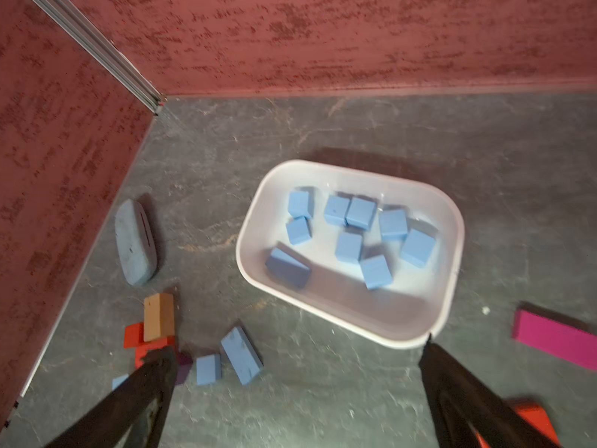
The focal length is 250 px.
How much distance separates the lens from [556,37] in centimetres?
29.5

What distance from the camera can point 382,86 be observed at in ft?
1.361

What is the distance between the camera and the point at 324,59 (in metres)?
0.406

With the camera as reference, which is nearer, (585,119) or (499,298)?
(499,298)

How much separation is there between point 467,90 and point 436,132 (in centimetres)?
7.9

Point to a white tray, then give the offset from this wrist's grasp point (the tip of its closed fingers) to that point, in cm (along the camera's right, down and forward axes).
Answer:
[329,316], offset (3.2, 4.0, 16.8)

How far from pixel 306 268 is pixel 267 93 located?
34.3cm

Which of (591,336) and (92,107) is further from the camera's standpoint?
(92,107)

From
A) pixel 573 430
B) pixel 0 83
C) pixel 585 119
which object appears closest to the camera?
pixel 573 430

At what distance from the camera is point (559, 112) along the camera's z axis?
31.9 centimetres

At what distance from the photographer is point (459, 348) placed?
0.275 m

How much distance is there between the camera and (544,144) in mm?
313

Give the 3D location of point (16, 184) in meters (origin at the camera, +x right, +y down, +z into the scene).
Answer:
(-0.507, -0.066, 0.442)

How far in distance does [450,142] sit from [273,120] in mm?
293

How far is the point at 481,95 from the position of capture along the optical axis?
0.358 metres

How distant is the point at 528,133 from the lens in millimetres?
323

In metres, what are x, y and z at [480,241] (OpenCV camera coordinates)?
(0.216, 0.019, 0.301)

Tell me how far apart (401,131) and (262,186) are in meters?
0.223
